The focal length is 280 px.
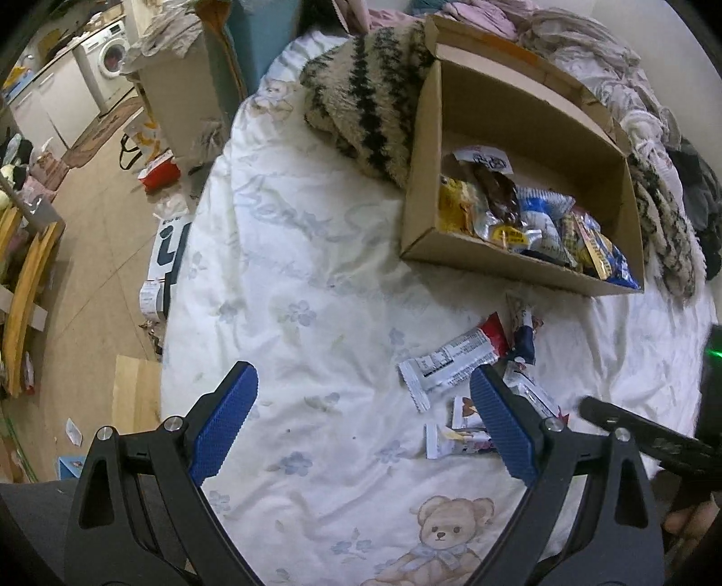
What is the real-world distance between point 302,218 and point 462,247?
156 millimetres

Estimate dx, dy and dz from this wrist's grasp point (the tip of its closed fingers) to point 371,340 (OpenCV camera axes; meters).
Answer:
(0.007, 0.007, 0.095)

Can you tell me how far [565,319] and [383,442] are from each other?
0.784ft

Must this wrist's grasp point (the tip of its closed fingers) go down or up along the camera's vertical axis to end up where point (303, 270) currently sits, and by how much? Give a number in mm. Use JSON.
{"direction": "up", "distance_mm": 51}

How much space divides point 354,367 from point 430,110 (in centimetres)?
22.9

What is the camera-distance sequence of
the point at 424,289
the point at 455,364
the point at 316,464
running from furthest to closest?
1. the point at 424,289
2. the point at 455,364
3. the point at 316,464

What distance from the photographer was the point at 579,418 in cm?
20.9

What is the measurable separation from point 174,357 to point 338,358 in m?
0.151

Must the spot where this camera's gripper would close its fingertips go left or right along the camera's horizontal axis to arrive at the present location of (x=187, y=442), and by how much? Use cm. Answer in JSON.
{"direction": "left", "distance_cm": 5.0}

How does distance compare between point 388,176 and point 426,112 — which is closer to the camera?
point 426,112

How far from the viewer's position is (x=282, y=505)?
0.525 feet

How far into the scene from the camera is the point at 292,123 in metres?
0.330

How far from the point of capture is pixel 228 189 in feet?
0.923

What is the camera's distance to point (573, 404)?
0.216 metres

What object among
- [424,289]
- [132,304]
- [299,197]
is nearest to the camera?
[424,289]

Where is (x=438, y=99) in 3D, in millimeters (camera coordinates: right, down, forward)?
(61, -153, 180)

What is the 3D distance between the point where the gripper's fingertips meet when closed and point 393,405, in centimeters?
9.7

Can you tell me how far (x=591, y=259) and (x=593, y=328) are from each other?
119 mm

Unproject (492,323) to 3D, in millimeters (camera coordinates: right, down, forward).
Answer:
(119, 31, 234)

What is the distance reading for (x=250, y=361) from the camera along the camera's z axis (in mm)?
204

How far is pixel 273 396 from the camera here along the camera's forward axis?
0.197 meters

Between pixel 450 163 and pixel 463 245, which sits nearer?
pixel 463 245

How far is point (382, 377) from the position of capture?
21.4 cm

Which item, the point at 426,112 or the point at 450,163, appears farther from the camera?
the point at 450,163

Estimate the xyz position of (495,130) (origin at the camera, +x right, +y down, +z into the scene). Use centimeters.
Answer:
(15.9, -19.0, 26.7)

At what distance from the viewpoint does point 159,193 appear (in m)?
0.817

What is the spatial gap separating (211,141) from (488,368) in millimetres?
844
